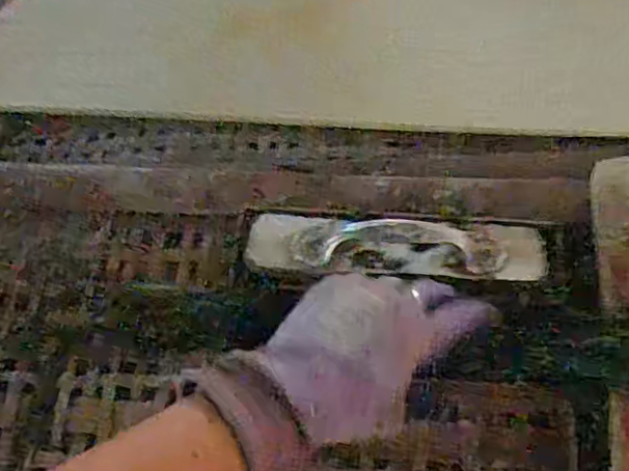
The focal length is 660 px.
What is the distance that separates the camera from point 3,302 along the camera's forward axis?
1.653 feet

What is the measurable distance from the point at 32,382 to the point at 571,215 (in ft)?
1.346

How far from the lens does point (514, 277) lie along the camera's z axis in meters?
0.448

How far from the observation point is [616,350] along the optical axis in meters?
0.422

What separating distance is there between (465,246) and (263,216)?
0.479 ft

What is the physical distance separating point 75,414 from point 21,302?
101 millimetres

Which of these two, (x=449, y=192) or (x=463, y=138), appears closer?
(x=449, y=192)

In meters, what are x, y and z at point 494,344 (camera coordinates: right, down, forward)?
(0.122, 0.074, 0.444)

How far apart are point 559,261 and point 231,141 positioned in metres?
0.312

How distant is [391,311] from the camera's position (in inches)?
14.00

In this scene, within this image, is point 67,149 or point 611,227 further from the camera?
point 67,149

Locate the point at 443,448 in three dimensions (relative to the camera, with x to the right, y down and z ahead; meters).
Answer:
(0.086, 0.142, 0.436)

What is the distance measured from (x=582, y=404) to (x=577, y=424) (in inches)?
0.53

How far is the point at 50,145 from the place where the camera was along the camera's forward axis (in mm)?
625

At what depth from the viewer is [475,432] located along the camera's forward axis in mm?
436

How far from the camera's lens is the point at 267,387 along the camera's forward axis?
321mm

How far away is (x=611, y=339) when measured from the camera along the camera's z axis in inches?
16.73

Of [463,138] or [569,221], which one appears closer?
[569,221]

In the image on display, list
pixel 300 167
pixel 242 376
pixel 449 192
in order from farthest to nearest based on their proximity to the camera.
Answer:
pixel 300 167 > pixel 449 192 > pixel 242 376

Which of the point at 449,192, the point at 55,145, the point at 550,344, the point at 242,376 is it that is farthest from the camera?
the point at 55,145

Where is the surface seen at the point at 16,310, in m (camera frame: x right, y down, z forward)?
(-0.227, 0.057, 0.498)

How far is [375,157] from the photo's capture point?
57.3 cm
